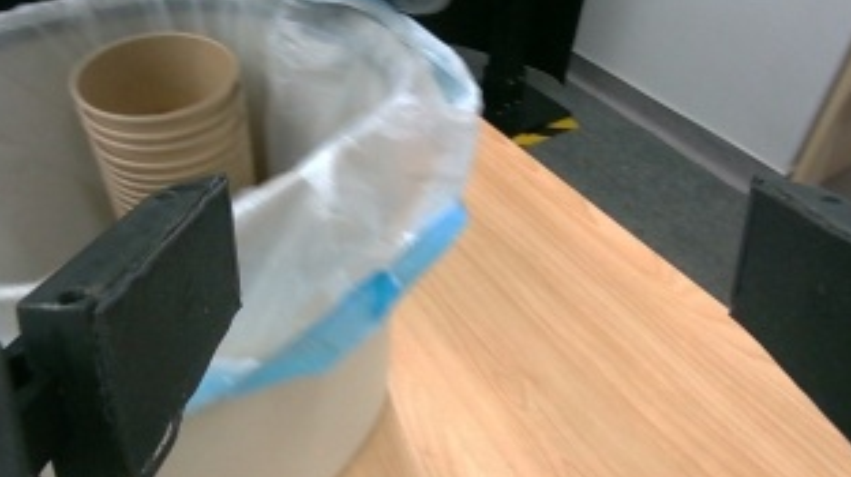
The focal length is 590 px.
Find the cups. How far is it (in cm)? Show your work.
Position in the image: (165, 118)
Opposite edges: (88, 136), (244, 99)
Span in pixels = √((244 - 88)² + (136 - 99)²) = 160 px
Physical span ≈ 7.2 cm
Distance = focal length × physical span / span in pixels = 590 × 7.2 / 160 = 26.6 cm
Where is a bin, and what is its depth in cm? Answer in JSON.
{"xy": [295, 440], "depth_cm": 28.2}
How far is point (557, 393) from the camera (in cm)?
39.3
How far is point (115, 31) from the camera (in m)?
0.301
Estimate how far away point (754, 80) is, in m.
1.435
